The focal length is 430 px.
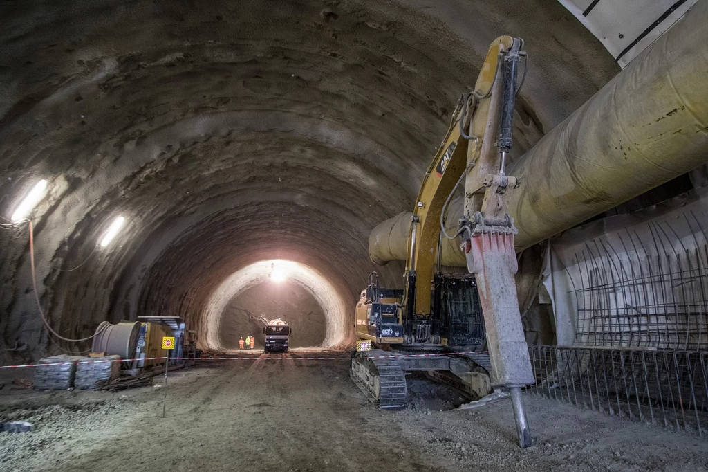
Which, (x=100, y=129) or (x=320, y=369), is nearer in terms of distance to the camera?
(x=100, y=129)

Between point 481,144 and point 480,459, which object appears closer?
point 480,459

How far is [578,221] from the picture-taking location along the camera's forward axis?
5.29 meters

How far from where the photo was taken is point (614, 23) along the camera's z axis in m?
5.02

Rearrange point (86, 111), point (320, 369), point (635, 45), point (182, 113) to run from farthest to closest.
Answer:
point (320, 369)
point (182, 113)
point (86, 111)
point (635, 45)

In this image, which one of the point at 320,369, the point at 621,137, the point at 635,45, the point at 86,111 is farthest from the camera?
the point at 320,369

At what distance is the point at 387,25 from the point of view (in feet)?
21.5

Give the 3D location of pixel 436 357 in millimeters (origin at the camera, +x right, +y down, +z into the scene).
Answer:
(1430, 2100, 7426)

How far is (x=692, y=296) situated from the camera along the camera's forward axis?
5016mm

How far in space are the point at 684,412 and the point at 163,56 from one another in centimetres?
862

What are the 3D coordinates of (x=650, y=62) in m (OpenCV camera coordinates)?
(2.61, -1.53, 3.79)

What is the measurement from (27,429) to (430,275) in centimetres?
617

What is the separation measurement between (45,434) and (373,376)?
4.57 meters

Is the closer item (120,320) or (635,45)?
(635,45)

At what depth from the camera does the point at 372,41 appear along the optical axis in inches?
275

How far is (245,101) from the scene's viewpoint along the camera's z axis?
903 centimetres

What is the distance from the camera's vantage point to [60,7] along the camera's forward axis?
18.0ft

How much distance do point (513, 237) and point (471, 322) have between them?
3.86 metres

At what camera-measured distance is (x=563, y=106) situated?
6.20m

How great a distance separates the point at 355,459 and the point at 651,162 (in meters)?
3.98

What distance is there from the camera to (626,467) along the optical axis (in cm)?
365

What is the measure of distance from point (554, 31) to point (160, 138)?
780 centimetres

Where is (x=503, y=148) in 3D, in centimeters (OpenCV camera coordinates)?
(164, -96, 469)
